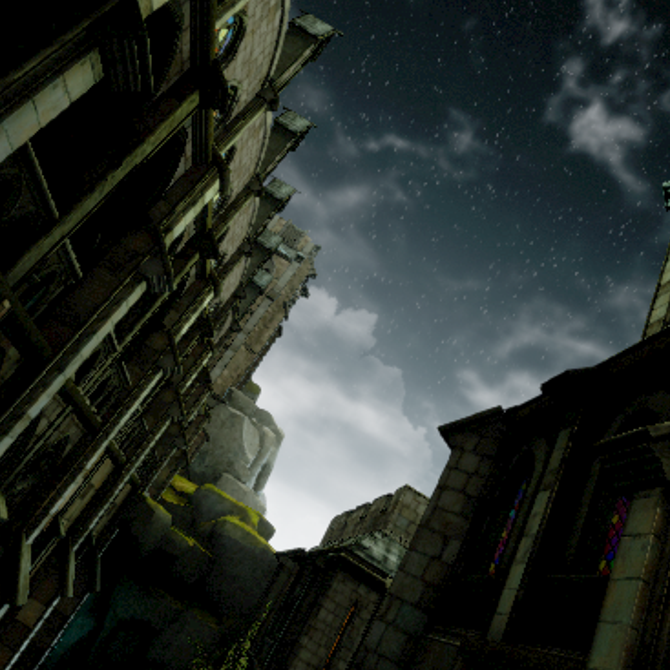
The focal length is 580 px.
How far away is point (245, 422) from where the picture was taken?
145 feet

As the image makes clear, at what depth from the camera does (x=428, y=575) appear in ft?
28.3

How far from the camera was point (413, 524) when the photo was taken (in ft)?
75.3

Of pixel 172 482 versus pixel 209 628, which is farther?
pixel 172 482

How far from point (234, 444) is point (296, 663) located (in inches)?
956

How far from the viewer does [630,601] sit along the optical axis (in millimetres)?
4237

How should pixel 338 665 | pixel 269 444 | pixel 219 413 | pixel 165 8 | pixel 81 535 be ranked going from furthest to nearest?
pixel 269 444, pixel 219 413, pixel 81 535, pixel 338 665, pixel 165 8

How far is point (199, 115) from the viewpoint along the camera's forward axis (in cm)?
1168

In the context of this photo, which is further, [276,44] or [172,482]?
[172,482]

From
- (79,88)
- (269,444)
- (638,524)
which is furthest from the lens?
(269,444)

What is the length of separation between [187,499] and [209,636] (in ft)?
28.3

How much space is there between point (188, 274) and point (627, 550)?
14.9m

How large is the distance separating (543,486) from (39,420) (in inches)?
410

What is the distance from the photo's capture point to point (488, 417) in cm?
974

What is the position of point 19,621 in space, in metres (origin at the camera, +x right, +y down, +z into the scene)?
(-10.00, 9.00, 19.70)

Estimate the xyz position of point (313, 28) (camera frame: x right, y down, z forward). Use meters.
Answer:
(-0.92, -12.81, 23.45)

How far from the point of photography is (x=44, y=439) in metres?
13.7

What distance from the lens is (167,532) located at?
29.5 metres

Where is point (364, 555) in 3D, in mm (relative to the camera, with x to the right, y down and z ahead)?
(1031, 7581, 20908)

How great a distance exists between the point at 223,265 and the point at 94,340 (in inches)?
829

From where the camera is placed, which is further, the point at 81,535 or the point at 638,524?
the point at 81,535

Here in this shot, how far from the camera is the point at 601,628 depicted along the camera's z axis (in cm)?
438

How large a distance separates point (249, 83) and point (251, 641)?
2432cm
